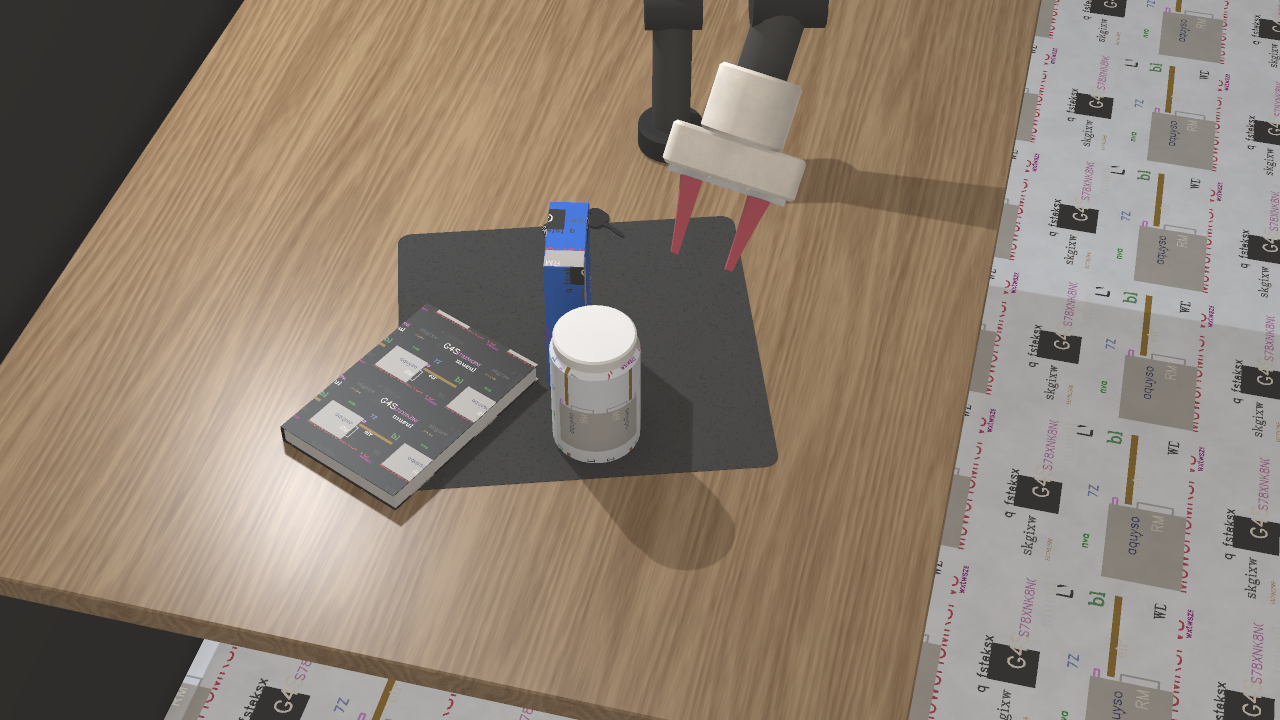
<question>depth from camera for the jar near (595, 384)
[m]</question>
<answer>1.84</answer>
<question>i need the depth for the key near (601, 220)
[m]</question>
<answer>2.17</answer>
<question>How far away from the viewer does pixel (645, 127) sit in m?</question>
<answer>2.23</answer>
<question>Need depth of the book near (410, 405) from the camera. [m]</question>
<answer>1.95</answer>
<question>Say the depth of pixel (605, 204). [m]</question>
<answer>2.19</answer>
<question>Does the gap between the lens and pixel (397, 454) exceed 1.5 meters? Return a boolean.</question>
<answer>true</answer>
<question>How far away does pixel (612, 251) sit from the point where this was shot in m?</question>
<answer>2.14</answer>
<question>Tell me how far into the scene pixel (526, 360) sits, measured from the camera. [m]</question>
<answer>1.99</answer>
